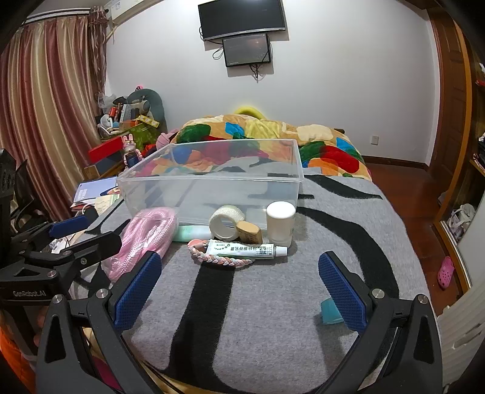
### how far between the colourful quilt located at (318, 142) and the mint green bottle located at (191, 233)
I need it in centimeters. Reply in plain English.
A string stretched from the colourful quilt to the mint green bottle would measure 68.3cm.

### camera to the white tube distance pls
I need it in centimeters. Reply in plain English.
The white tube appears at a camera distance of 18.4cm.

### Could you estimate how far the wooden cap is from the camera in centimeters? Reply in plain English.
The wooden cap lies at roughly 17.9cm from the camera.

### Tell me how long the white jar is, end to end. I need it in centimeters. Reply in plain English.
At full length, the white jar measures close to 4.5cm.

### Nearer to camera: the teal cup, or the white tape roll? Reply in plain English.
Between the teal cup and the white tape roll, the one more in the foreground is the teal cup.

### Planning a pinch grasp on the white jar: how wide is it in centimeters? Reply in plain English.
To fit around the white jar, the fingers should spread 2.7cm.

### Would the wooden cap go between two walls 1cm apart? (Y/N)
N

